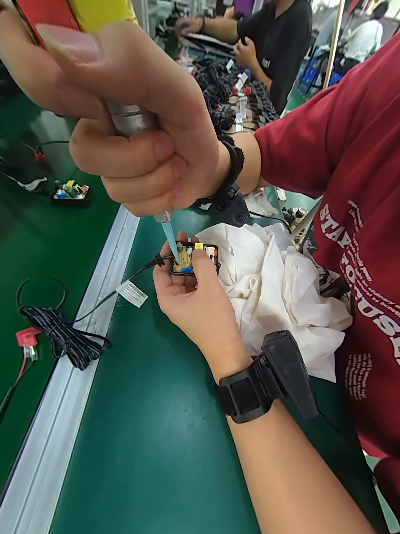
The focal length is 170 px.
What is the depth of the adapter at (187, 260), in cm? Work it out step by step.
Edge pixels: (170, 263), (220, 263)
Real size ≈ 6.1 cm
Size in pixels = 220 − 170 = 50 px
Distance from the camera = focal length × real size ÷ size in pixels = 170 × 6.1 ÷ 50 = 20.7 cm
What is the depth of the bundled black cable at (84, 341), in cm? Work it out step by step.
Edge pixels: (19, 312), (169, 256)
Real size ≈ 19.3 cm
Size in pixels = √((169 − 19)² + (312 − 256)²) = 160 px
Distance from the camera = focal length × real size ÷ size in pixels = 170 × 19.3 ÷ 160 = 20.5 cm
